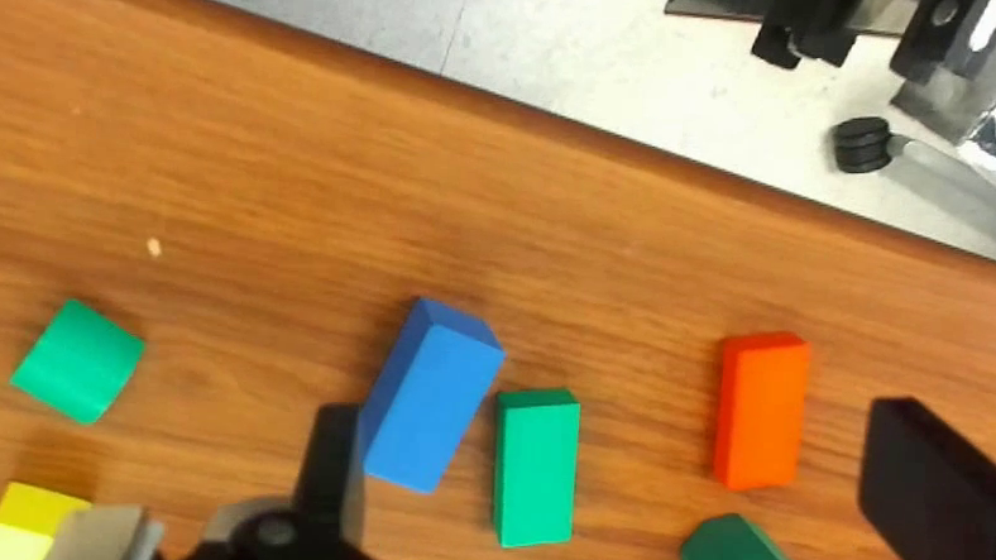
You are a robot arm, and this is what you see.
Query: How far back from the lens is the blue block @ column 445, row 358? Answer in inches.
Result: 12.4 inches
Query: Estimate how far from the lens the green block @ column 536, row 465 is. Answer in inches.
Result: 14.0 inches
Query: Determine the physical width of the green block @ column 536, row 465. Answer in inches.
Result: 1.2 inches
